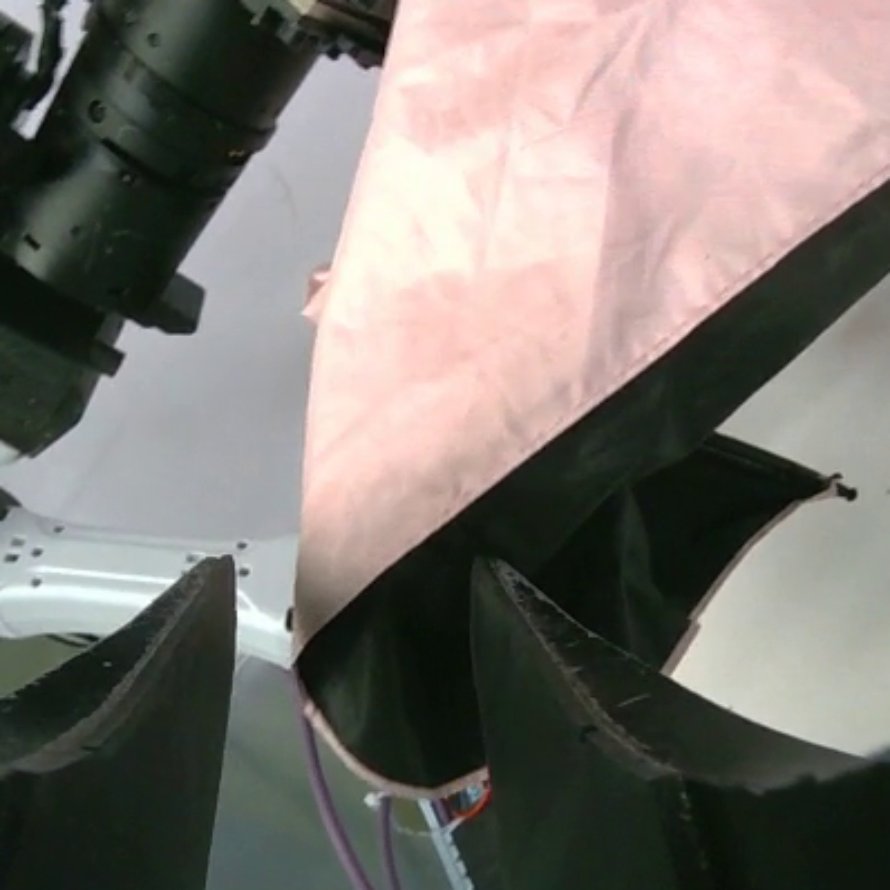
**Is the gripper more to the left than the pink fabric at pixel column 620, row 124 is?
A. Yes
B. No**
A

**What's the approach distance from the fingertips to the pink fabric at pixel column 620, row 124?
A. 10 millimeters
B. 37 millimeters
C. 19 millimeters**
B

